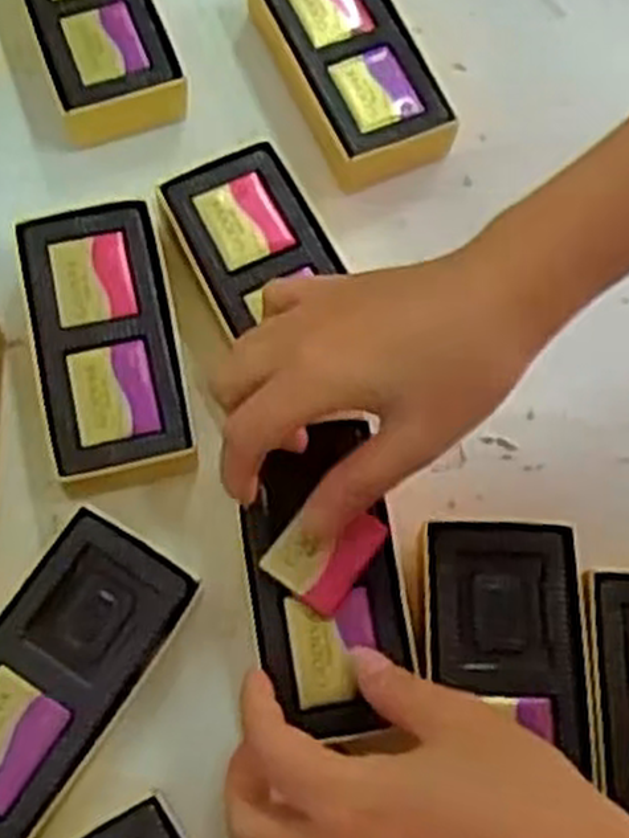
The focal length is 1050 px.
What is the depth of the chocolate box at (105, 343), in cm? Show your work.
Opposite edges: (84, 207), (131, 478)
True size: about 11.4 cm
Apparent size = sqrt((131 - 84)^2 + (478 - 207)^2) = 275 px
Depth = focal length * true size / apparent size = 1050 * 11.4 / 275 = 43.5 cm
